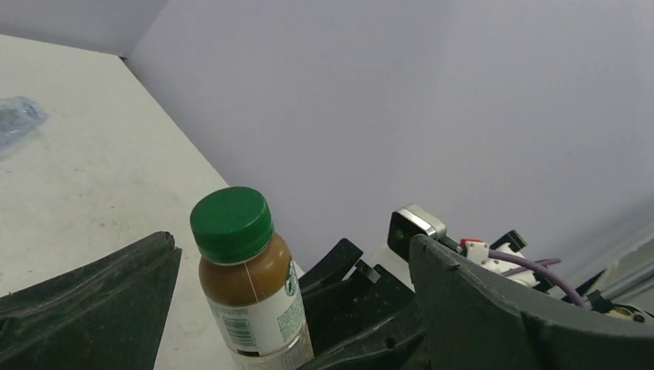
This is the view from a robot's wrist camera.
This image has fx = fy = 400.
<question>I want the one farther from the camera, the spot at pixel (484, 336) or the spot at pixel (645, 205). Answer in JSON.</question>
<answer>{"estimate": "spot at pixel (645, 205)"}</answer>
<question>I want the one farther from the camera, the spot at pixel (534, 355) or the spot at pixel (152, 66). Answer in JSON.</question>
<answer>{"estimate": "spot at pixel (152, 66)"}</answer>
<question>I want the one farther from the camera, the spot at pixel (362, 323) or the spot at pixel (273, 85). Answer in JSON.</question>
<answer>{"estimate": "spot at pixel (273, 85)"}</answer>
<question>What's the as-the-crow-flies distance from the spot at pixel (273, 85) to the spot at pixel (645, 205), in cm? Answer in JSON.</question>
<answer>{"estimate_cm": 76.6}</answer>
